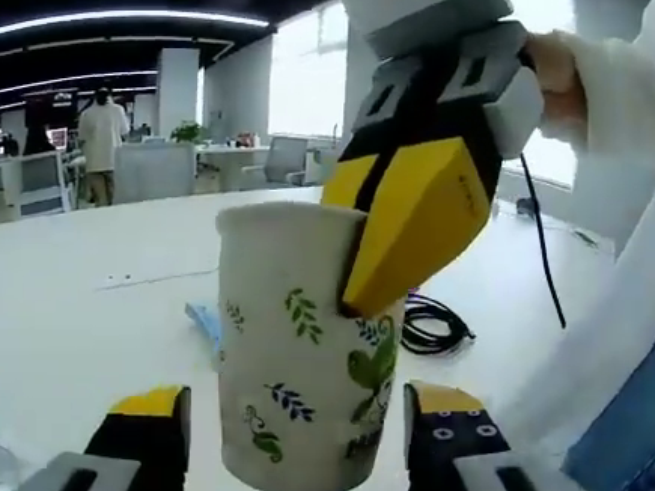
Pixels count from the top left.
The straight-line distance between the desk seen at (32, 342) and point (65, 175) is 2456 mm.
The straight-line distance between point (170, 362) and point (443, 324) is 371 mm.
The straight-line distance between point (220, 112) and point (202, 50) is 1406 mm.
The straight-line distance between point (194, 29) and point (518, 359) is 5865 mm.
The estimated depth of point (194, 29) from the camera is 4100 mm.
